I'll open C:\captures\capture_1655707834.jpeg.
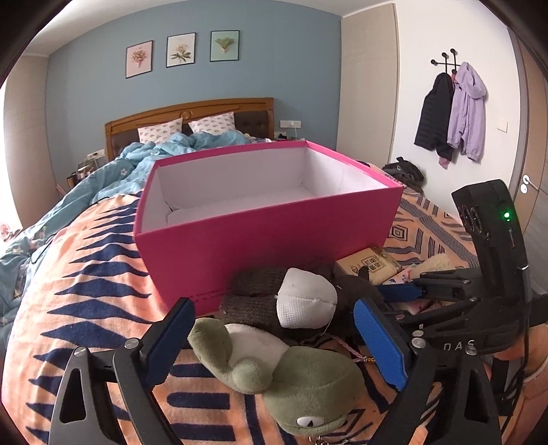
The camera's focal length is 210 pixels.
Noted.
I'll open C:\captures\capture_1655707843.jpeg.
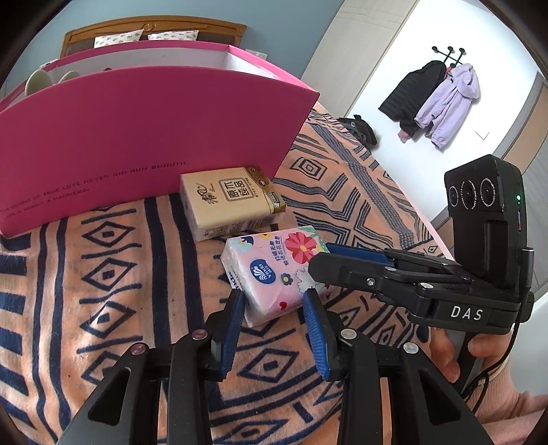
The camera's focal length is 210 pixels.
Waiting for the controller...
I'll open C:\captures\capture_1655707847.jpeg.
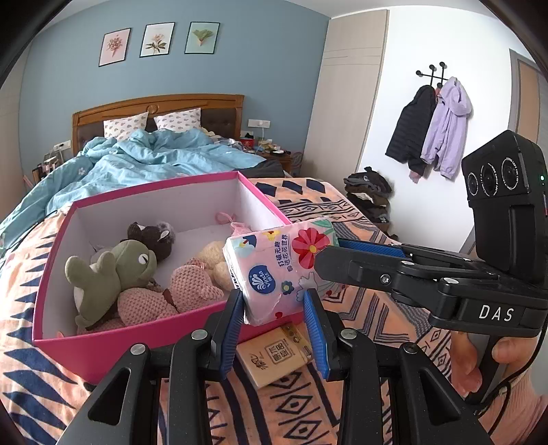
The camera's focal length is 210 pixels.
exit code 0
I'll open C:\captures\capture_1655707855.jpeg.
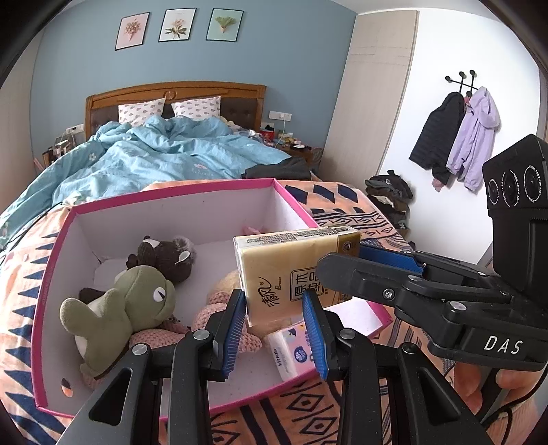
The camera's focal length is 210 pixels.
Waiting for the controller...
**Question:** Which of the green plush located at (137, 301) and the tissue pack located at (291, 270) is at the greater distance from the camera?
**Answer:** the green plush

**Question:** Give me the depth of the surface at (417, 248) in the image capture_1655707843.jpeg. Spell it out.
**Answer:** two hundred seventy-four millimetres

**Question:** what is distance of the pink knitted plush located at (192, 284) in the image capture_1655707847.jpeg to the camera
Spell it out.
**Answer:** two hundred four millimetres

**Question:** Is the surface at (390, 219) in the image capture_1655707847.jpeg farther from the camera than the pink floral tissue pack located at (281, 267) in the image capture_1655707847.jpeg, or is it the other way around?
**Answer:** the surface at (390, 219) in the image capture_1655707847.jpeg

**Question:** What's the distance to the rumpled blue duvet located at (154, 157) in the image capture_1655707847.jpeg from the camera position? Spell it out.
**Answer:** nine hundred forty-nine millimetres

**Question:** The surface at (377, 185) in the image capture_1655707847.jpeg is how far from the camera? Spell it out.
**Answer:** one thousand four hundred twenty-five millimetres

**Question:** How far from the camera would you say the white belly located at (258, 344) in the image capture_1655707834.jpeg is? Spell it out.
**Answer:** one hundred twenty-seven millimetres

